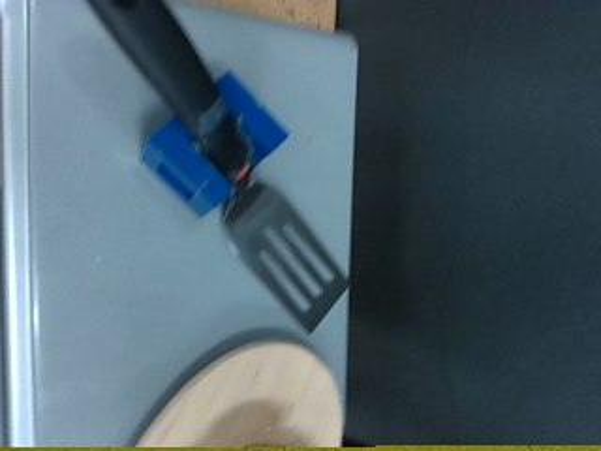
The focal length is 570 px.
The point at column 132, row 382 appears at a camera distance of 11.0 in.
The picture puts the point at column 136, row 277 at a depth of 10.9 in.
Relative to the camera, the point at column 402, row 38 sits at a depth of 21.1 in.
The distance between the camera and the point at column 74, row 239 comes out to 10.2 in.
